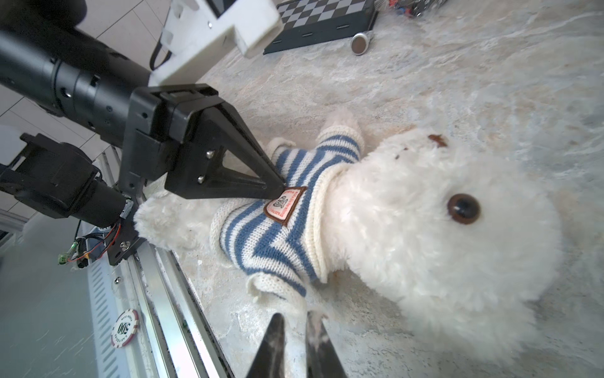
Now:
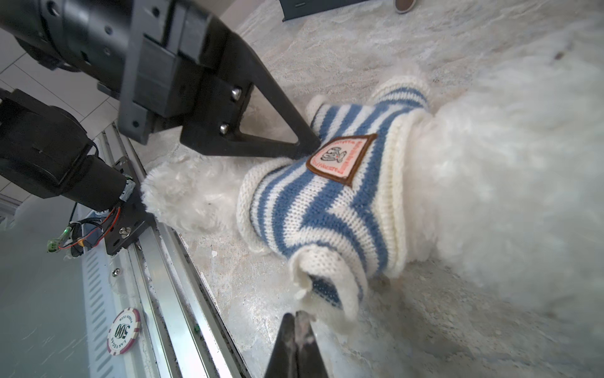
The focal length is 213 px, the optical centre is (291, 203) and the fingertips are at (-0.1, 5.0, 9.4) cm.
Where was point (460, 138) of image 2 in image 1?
[352, 197]
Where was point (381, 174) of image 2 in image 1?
[307, 217]
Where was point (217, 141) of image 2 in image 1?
[195, 188]
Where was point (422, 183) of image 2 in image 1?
[335, 221]
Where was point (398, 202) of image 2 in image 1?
[317, 237]
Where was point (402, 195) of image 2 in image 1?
[319, 232]
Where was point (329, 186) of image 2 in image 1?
[273, 226]
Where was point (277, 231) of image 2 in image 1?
[238, 257]
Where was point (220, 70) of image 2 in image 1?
[195, 138]
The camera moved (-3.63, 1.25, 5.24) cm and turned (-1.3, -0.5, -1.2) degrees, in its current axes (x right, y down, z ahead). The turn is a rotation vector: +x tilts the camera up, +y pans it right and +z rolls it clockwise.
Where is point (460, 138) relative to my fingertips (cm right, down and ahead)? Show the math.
In image 1: (352, 197)
Lens distortion: small
Without the rotation = (352, 197) rotated by (1.3, 0.5, 1.2) degrees = (354, 193)
Parallax in x = 354 - 460 = -106 px
Pixels from centre = 354 - 291 = 63 px
Depth = (focal length * move right - pixels from centre * move ahead) / parallax = (213 * (-3.63) - 63 * 5.24) / (-106) = (-773.19 - 330.12) / (-106) = -1103.31 / (-106) = 10.4 cm
Right of the camera ~ 8.3 cm
Down from the camera ~ -3.0 cm
Offset = (right, down, depth) - fingertips = (8.3, -3.0, 10.4) - (-0.1, 5.0, 9.4) = (8.4, -8.0, 1.0) cm
Between the fingers? no
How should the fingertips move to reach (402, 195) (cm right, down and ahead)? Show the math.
In image 1: (319, 232)
Lens distortion: small
Without the rotation = (319, 232) rotated by (1.3, 0.5, 1.2) degrees = (320, 228)
Parallax in x = 320 - 402 = -82 px
Pixels from centre = 320 - 291 = 29 px
Depth = (focal length * move right - pixels from centre * move ahead) / parallax = (213 * (-3.63) - 29 * 5.24) / (-82) = (-773.19 - 151.96) / (-82) = -925.15 / (-82) = 11.3 cm
Right of the camera = (x - centre x) * depth / focal length = (402 - 291) * 11.3 / 213 = 5.9 cm
Down from the camera = (y - centre y) * depth / focal length = (195 - 203) * 11.3 / 213 = -0.4 cm
Offset = (right, down, depth) - fingertips = (5.9, -0.4, 11.3) - (-0.1, 5.0, 9.4) = (6.0, -5.4, 1.9) cm
Between the fingers? no
